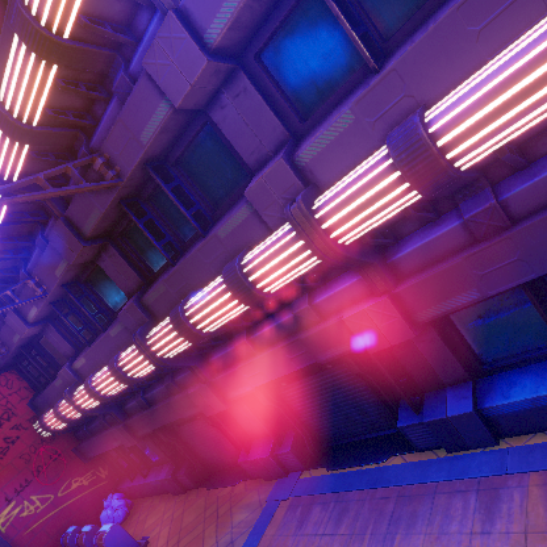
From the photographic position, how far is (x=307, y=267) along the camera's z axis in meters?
6.21

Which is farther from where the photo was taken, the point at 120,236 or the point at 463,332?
the point at 120,236

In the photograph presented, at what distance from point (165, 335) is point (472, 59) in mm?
6654

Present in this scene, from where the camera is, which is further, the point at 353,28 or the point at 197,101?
the point at 197,101

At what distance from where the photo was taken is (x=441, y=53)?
4630mm

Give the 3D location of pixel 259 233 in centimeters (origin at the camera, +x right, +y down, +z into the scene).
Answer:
(-22, -60, 678)

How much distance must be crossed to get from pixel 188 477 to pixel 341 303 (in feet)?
29.0

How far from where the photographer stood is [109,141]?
7.36 m

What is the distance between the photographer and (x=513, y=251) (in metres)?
5.14

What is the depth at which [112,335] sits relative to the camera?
10.4 metres

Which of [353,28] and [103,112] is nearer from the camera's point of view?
[353,28]

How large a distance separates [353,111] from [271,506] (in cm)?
809

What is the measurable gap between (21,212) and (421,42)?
348 inches

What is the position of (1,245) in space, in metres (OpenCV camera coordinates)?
(-6.77, -0.65, 10.53)

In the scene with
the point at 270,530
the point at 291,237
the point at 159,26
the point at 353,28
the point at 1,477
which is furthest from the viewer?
the point at 1,477

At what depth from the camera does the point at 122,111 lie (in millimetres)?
6931

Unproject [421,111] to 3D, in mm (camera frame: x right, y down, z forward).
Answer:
(1565, -1689, 4684)

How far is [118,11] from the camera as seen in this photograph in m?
6.41

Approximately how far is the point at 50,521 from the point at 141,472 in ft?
12.2

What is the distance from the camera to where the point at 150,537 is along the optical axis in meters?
11.7

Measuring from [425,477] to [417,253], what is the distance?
12.4 feet

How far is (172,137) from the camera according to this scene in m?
7.16

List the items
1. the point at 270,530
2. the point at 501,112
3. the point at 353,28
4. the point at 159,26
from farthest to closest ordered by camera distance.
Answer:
the point at 270,530 → the point at 159,26 → the point at 353,28 → the point at 501,112
